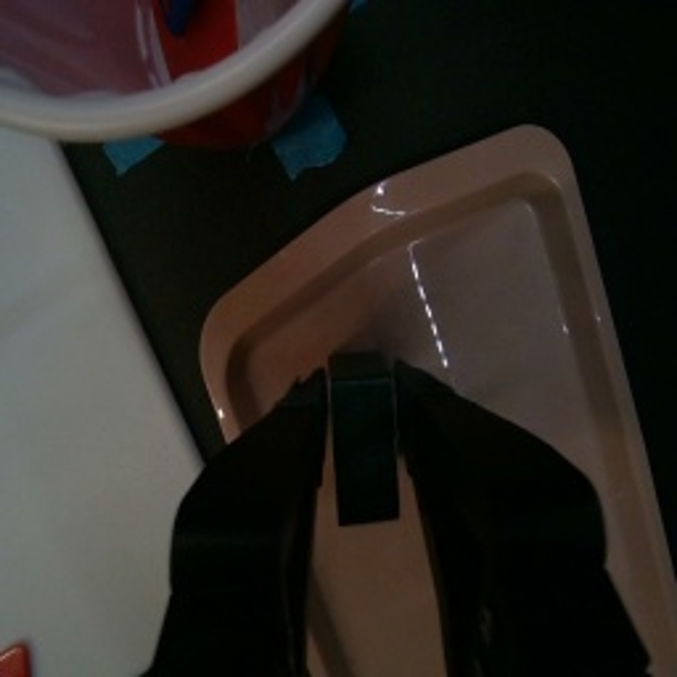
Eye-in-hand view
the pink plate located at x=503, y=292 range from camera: 16 cm
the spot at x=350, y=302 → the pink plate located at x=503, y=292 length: 6 cm
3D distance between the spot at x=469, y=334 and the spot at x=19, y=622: 20 cm
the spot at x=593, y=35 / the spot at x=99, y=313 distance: 20 cm
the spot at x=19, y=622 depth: 17 cm
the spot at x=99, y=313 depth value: 16 cm
